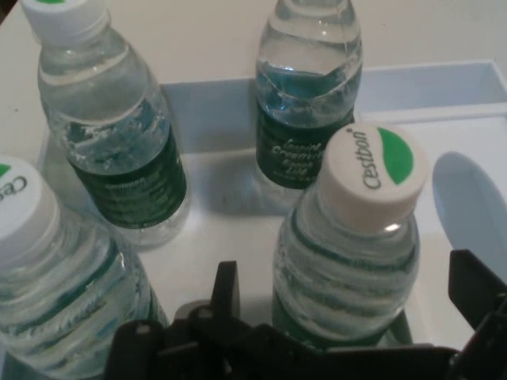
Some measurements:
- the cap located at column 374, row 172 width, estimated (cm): 3.0
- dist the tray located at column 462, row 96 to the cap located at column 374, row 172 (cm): 24.0
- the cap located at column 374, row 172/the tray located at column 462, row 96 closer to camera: cap
